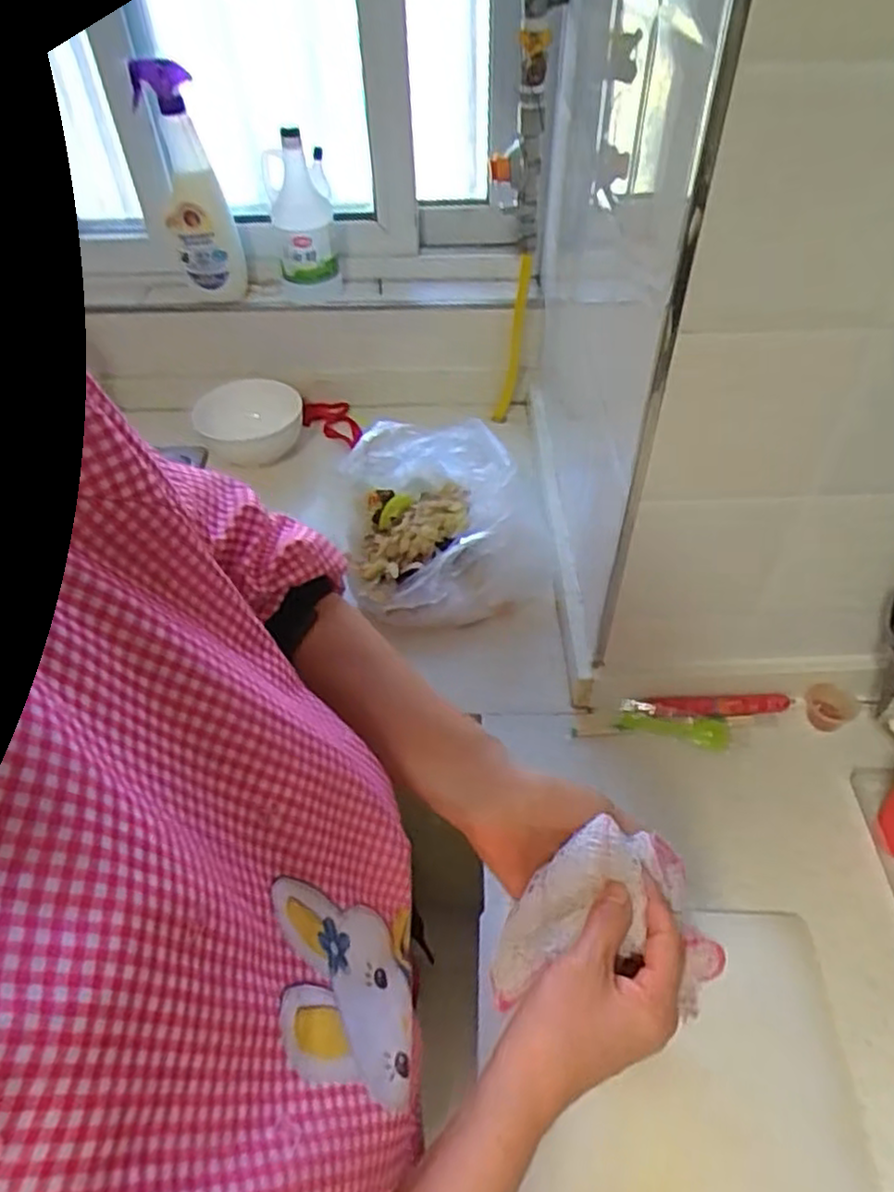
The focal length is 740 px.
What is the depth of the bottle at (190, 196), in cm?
104.1
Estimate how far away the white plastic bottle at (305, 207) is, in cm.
104.9
